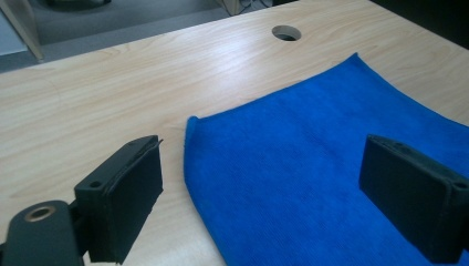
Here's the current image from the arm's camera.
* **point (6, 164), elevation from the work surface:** 0.0 cm.
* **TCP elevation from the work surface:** 11.2 cm.
